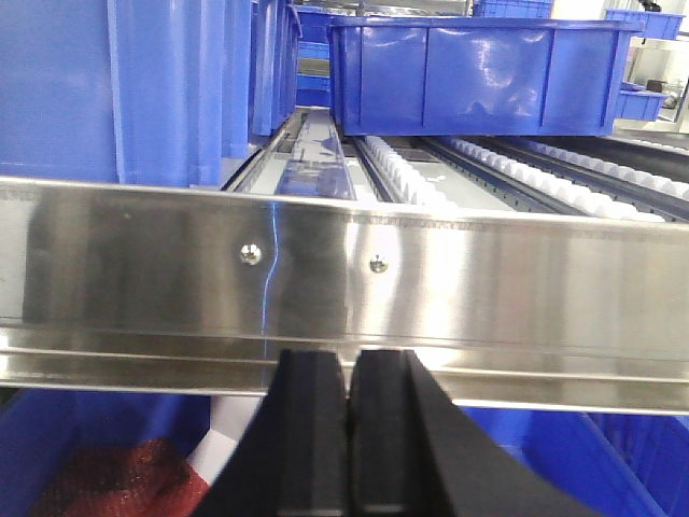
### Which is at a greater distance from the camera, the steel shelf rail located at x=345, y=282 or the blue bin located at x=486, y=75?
The blue bin

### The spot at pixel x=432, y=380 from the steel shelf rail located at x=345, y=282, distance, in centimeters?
14.8 centimeters

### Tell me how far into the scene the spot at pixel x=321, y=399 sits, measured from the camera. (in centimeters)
8.7 centimeters

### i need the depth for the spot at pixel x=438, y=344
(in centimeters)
25.2 centimeters

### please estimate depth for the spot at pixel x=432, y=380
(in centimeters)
9.6 centimeters

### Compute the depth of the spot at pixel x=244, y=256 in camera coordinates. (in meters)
0.236 meters

